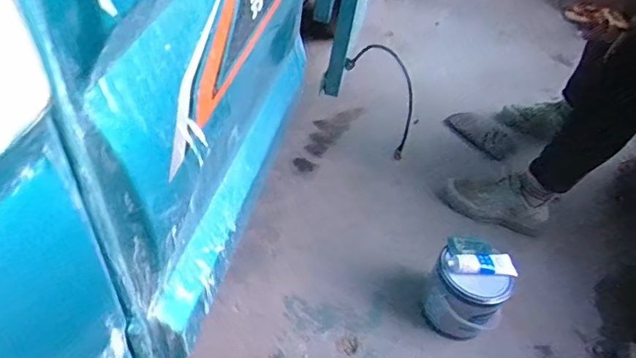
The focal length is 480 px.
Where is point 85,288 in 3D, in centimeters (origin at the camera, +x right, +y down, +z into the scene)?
(-18.2, 8.6, 37.3)

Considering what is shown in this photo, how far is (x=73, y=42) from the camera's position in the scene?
0.29 metres

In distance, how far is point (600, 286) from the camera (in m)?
1.24

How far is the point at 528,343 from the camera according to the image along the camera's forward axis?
1067 millimetres

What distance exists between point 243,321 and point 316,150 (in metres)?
0.63

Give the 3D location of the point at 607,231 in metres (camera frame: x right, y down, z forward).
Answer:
(0.709, 0.130, 1.168)

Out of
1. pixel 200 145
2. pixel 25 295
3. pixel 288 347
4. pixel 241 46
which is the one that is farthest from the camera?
pixel 288 347

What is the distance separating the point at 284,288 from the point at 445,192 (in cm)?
55.8

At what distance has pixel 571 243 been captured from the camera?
1.26 meters

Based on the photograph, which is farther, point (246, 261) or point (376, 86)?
point (376, 86)

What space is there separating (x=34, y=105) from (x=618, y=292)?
1364mm

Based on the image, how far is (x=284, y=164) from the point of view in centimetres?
136.2

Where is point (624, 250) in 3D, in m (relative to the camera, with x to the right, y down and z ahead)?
(0.741, 0.174, 1.151)

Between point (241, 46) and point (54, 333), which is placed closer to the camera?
point (54, 333)

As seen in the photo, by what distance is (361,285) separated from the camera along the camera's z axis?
111.2 centimetres

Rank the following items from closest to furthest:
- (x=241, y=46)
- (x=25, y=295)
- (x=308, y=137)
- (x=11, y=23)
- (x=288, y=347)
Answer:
(x=11, y=23) → (x=25, y=295) → (x=241, y=46) → (x=288, y=347) → (x=308, y=137)

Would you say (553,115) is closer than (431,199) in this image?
No

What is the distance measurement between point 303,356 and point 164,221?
2.079 feet

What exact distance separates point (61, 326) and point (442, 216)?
3.759 ft

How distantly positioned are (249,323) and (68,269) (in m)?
0.72

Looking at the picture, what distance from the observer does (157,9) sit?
0.38 meters

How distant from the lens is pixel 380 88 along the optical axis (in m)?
1.45

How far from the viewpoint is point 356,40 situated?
4.313ft
